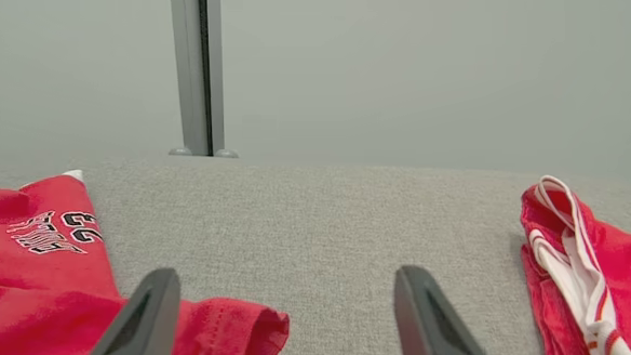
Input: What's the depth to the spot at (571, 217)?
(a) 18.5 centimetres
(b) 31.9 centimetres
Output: b
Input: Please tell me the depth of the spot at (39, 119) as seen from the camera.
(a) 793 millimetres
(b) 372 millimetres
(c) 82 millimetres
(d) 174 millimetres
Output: a
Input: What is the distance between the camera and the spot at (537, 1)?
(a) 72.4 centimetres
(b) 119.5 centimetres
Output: a
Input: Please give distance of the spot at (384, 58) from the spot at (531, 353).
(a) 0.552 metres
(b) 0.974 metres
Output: a
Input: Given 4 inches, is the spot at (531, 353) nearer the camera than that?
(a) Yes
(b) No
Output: b
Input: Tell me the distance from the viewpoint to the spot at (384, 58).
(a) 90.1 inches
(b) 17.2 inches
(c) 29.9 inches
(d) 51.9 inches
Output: c
